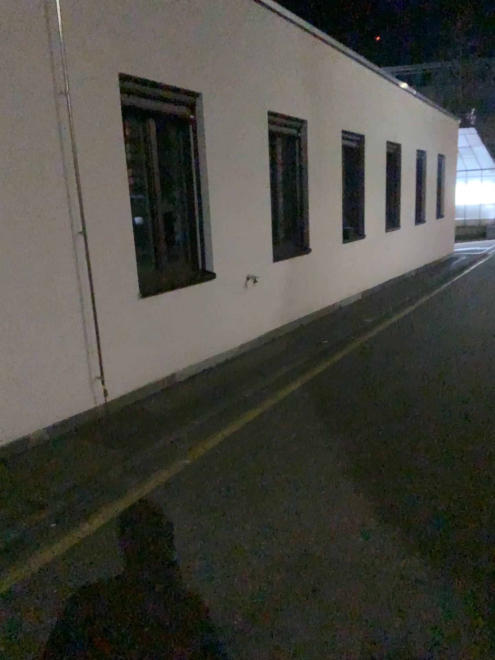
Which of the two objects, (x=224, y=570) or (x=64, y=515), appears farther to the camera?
(x=64, y=515)

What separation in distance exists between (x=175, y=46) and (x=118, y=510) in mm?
3924

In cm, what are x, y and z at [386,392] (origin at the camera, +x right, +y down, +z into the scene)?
(119, 59, 464)

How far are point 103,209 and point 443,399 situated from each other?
120 inches

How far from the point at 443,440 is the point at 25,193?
3156 mm

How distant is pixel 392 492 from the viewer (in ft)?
9.87

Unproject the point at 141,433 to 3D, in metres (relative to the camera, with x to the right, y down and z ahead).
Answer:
(-0.76, 0.80, 3.97)

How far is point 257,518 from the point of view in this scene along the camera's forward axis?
283 cm

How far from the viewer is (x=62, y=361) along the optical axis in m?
3.89

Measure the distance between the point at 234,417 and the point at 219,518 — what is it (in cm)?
145

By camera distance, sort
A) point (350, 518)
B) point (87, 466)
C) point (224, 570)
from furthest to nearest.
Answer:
point (87, 466)
point (350, 518)
point (224, 570)

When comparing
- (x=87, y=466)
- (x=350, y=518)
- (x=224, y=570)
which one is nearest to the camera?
(x=224, y=570)

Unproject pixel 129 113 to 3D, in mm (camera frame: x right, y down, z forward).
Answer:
(-976, -1739, 4555)

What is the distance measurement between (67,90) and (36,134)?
1.48ft

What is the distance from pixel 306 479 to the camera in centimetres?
322

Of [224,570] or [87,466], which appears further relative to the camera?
[87,466]

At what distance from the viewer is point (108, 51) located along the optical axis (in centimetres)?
406

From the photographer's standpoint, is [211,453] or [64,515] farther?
[211,453]

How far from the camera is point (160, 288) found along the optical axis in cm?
488

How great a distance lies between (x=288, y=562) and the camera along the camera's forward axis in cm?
245

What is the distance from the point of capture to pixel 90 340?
4.11 m

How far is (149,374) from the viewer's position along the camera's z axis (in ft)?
15.6

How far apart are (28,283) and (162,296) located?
1.43m
